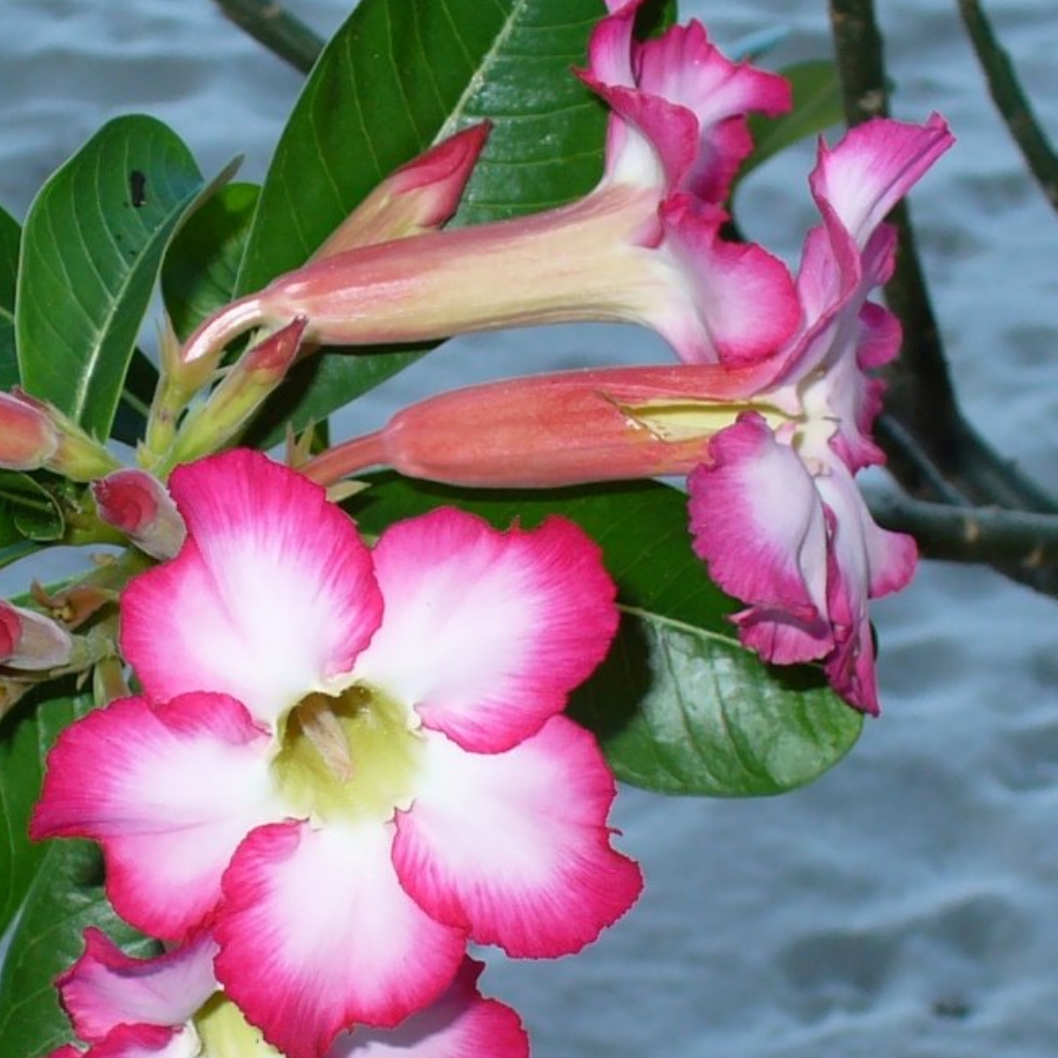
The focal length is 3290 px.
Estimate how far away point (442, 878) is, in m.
0.280
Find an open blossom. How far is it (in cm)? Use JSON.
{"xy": [730, 428], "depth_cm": 28.2}
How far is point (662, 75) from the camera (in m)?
0.321
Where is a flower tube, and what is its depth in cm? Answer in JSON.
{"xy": [589, 234], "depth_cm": 31.5}
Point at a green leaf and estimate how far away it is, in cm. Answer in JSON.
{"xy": [454, 75], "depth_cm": 35.3}
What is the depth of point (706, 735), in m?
0.344
